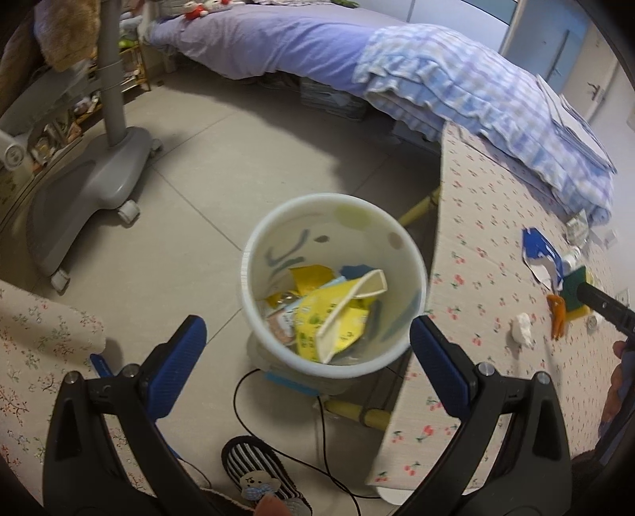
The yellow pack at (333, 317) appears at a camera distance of 0.226 m.
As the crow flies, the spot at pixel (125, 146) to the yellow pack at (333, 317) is 0.778 m.
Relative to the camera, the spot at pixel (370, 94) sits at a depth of 0.480 m.
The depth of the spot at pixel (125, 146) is 0.550 m.
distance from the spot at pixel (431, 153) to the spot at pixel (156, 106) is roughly 1.263 m
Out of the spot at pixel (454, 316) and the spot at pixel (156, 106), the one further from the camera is the spot at pixel (156, 106).
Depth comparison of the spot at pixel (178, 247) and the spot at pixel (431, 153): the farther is the spot at pixel (431, 153).
